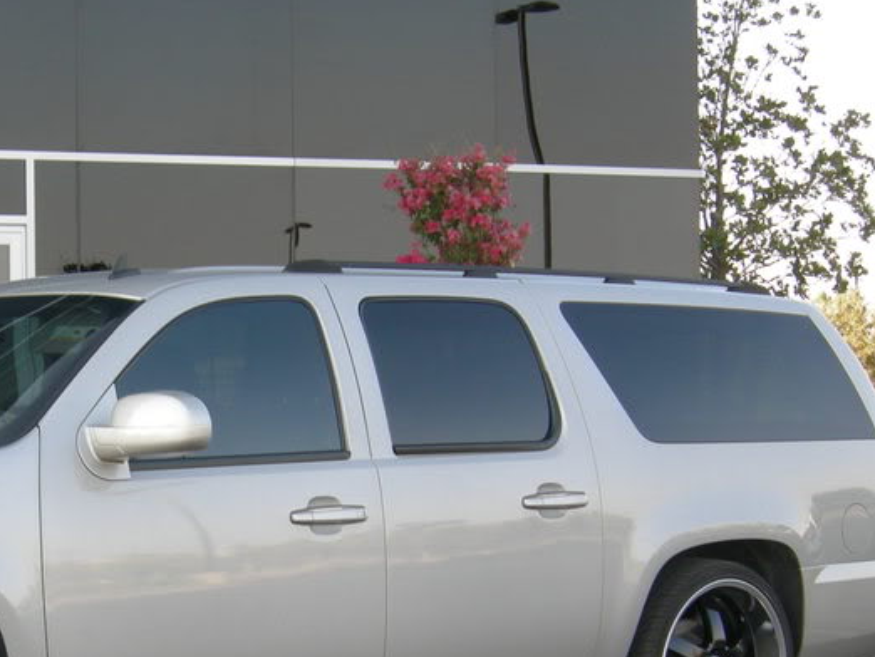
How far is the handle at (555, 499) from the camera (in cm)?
708.0
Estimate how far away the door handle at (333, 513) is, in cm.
649.9
